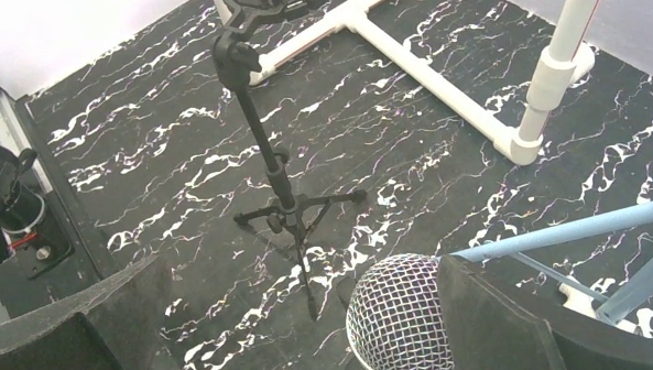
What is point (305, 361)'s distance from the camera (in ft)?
1.68

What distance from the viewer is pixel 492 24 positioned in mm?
746

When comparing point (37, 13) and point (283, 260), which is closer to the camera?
point (283, 260)

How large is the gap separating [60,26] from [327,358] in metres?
0.74

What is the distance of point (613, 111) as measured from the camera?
0.63 metres

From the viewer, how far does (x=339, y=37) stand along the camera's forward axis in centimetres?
78.0

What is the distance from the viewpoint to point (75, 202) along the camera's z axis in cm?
67.8

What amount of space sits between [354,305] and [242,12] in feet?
0.78

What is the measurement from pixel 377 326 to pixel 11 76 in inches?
36.22

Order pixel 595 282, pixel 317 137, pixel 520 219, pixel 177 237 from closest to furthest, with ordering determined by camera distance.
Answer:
pixel 595 282 < pixel 520 219 < pixel 177 237 < pixel 317 137

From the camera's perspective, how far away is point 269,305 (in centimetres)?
55.2

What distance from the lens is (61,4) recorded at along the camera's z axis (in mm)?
817

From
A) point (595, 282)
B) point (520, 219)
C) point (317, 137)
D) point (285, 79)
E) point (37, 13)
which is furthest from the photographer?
point (37, 13)

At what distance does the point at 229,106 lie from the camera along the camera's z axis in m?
0.73

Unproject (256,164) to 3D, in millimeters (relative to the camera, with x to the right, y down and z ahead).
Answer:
(-99, -28, 666)

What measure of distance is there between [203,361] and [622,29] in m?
0.68

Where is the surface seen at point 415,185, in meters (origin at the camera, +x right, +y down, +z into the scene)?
(0.112, 0.001, 0.611)

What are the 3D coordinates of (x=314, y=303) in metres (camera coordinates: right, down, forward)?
(-0.014, 0.137, 0.546)

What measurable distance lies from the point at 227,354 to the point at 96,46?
25.19 inches

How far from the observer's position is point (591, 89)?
65.3cm

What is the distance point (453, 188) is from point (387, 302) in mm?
448

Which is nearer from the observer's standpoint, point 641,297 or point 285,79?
point 641,297

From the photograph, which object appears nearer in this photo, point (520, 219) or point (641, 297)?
point (641, 297)
